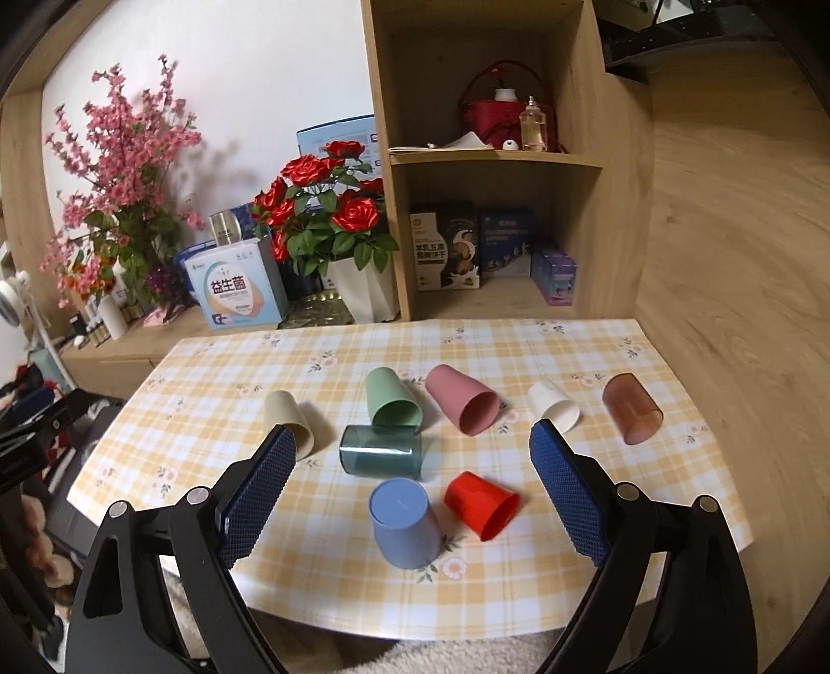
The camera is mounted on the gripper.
With equal real widths, which would appear narrower in the image: the beige cup at (280, 406) or the blue cup at (404, 522)?
Answer:
the beige cup
Which vertical rule-of-thirds line is the white cup at (549, 401) farther from: left or right?
Answer:
left
Which side should I shove the beige cup at (280, 406) from, right or left, so it slides out of the frame across the more distant side edge?
Answer:
left
If the photo were mistakenly rotated 180 degrees and then flipped top-to-bottom, which side of centre would the beige cup at (280, 406) be on, left or right?
Answer:
right
Would it be incorrect to say the pink cup at (465, 392) sits farther from the lens than the blue cup at (404, 522)?
Answer:
no
Pushing the blue cup at (404, 522) in a straight line until it touches the white cup at (549, 401): which way does the blue cup at (404, 522) travel in the camera's view, left or right?
Answer:
right
